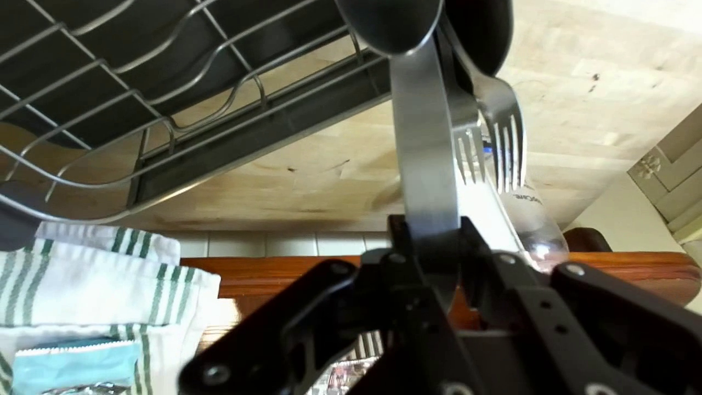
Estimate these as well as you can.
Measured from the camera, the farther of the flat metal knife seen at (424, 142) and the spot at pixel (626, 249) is the spot at pixel (626, 249).
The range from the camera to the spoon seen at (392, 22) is 134 millimeters.
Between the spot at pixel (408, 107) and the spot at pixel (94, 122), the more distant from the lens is the spot at pixel (94, 122).
